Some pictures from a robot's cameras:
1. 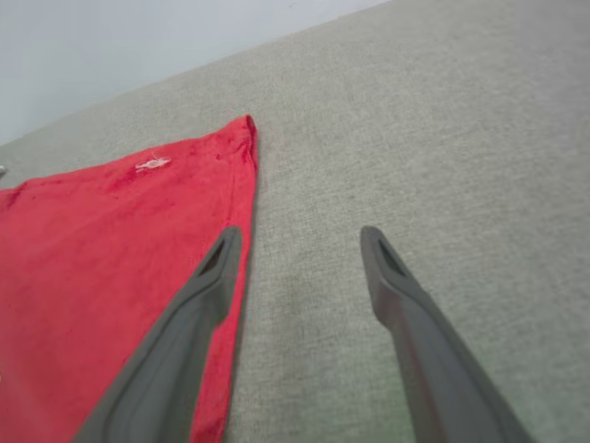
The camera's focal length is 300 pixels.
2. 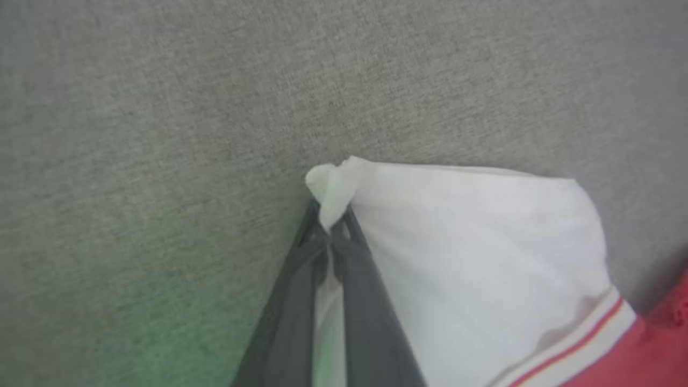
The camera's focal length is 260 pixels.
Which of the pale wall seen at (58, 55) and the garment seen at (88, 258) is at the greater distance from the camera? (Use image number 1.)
the pale wall
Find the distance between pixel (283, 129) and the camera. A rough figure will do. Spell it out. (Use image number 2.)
ninety millimetres
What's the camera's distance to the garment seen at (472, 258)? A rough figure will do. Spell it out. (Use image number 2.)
one hundred millimetres
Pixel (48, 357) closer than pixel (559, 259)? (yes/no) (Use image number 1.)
no
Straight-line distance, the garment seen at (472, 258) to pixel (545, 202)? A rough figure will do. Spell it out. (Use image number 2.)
forty millimetres
